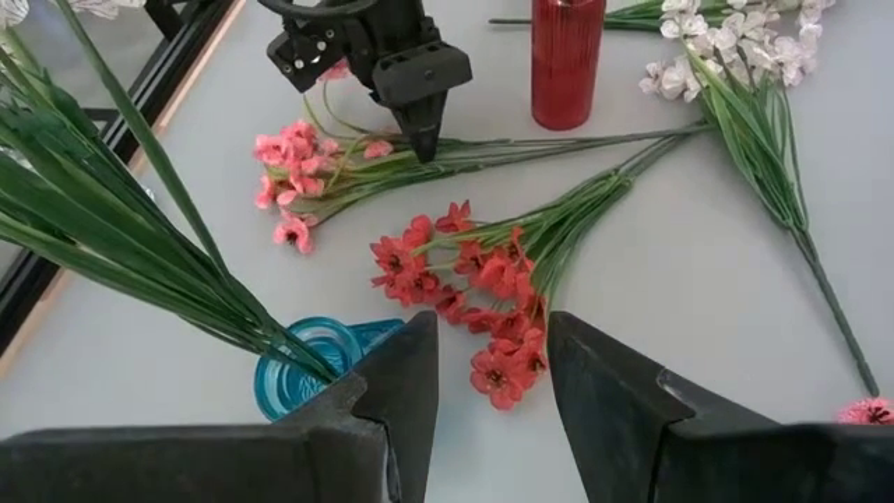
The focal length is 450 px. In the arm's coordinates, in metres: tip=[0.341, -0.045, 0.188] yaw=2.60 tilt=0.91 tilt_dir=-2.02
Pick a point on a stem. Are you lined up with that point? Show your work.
Stem: pixel (802, 236)
Where the gripper would land if lowered vertically: (507, 456)
Offset right in the picture ≈ 0.211 m
Offset up in the picture ≈ 0.133 m
Picture right, in the arm's axes = (cos(yaw), sin(yaw)) = (cos(2.60), sin(2.60)) = (-0.857, 0.516)
Picture up, in the arm's axes = (-sin(yaw), cos(yaw)) = (-0.516, -0.857)
Move = offset right * picture right + offset up * picture up = 0.211 * (-0.857, 0.516) + 0.133 * (-0.516, -0.857) = (-0.249, -0.005) m
Target = tip + move = (0.341, -0.045) + (-0.249, -0.005) = (0.092, -0.050) m
Length of the move = sqrt((-0.249)^2 + (-0.005)^2) = 0.249 m
Lined up (within 0.02 m)? 0.249 >= 0.02, so no
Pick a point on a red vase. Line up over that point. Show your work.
Red vase: pixel (569, 98)
Where the gripper would land if lowered vertically: (507, 456)
Offset right in the picture ≈ 0.065 m
Offset up in the picture ≈ 0.254 m
Picture right, in the arm's axes = (cos(yaw), sin(yaw)) = (cos(2.60), sin(2.60)) = (-0.857, 0.516)
Picture up, in the arm's axes = (-sin(yaw), cos(yaw)) = (-0.516, -0.857)
Move = offset right * picture right + offset up * picture up = 0.065 * (-0.857, 0.516) + 0.254 * (-0.516, -0.857) = (-0.187, -0.184) m
Target = tip + move = (0.341, -0.045) + (-0.187, -0.184) = (0.154, -0.229) m
Length of the move = sqrt((-0.187)^2 + (-0.184)^2) = 0.262 m
Lined up to begin with (within 0.02 m)? 0.262 >= 0.02, so no
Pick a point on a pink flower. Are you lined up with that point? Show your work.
Pink flower: pixel (870, 411)
Where the gripper would land if lowered vertically: (507, 456)
Offset right in the picture ≈ 0.203 m
Offset up in the picture ≈ 0.017 m
Picture right, in the arm's axes = (cos(yaw), sin(yaw)) = (cos(2.60), sin(2.60)) = (-0.857, 0.516)
Picture up, in the arm's axes = (-sin(yaw), cos(yaw)) = (-0.516, -0.857)
Move = offset right * picture right + offset up * picture up = 0.203 * (-0.857, 0.516) + 0.017 * (-0.516, -0.857) = (-0.183, 0.090) m
Target = tip + move = (0.341, -0.045) + (-0.183, 0.090) = (0.158, 0.045) m
Length of the move = sqrt((-0.183)^2 + 0.090^2) = 0.204 m
Lined up (within 0.02 m)? 0.204 >= 0.02, so no
